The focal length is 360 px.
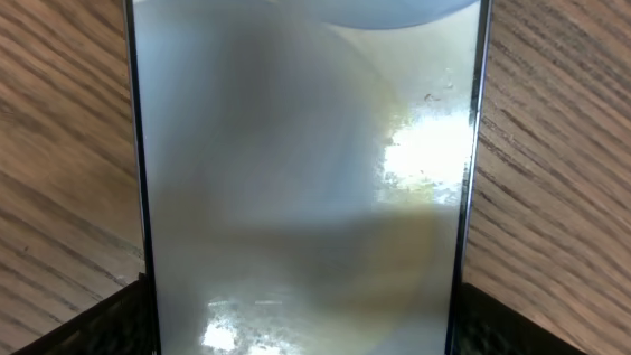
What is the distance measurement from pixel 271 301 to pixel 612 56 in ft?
0.328

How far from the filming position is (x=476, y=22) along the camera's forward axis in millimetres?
73

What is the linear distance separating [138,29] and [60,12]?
2.8 centimetres

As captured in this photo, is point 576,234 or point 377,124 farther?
point 576,234

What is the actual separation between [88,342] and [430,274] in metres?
0.073

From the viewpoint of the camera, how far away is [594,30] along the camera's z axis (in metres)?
0.087

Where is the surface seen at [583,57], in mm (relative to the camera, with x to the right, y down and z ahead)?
(64, -29, 88)

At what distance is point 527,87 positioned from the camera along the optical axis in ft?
0.292

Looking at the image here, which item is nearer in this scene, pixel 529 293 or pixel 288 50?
pixel 288 50

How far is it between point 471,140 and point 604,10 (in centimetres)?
4.6

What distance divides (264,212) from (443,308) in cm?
4.9

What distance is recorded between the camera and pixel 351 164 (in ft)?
0.259

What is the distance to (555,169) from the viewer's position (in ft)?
0.308

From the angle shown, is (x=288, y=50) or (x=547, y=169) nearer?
(x=288, y=50)

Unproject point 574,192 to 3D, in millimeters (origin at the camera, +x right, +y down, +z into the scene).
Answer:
(67, 4, 96)

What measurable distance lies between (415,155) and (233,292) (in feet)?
0.172

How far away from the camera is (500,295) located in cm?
10.1

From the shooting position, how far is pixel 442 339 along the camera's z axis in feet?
0.299

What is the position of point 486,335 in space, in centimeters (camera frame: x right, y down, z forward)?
(3.6, 3.3, 7.8)

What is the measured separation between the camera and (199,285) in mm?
85

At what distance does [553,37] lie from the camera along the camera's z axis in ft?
0.285
